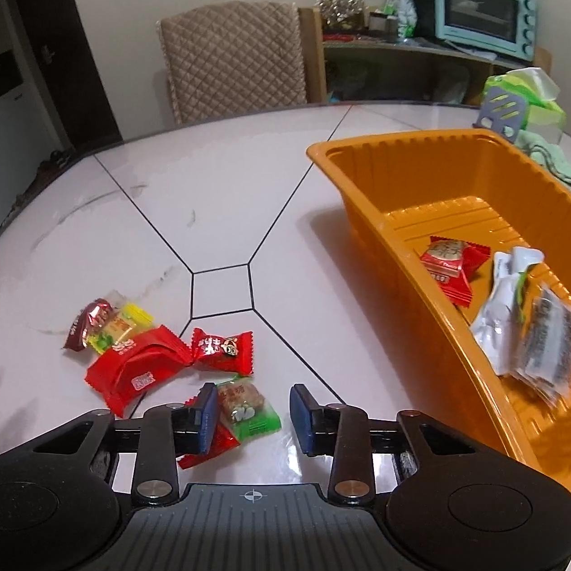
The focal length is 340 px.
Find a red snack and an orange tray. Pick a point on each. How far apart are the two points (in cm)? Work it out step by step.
Red snack: pixel (232, 353), depth ≈ 19.7 cm
Orange tray: pixel (457, 185), depth ≈ 26.9 cm
Gap in the image plane ≈ 25.8 cm
Depth gap = 26.9 - 19.7 = 7.2 cm
Straight-line distance = √(gap in the image plane² + depth gap²) = √(25.8² + 7.2²) = 26.8 cm
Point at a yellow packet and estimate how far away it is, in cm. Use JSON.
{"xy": [131, 319], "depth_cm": 23.1}
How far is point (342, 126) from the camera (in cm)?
40.6
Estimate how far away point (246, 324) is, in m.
0.230
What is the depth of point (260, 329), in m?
0.225
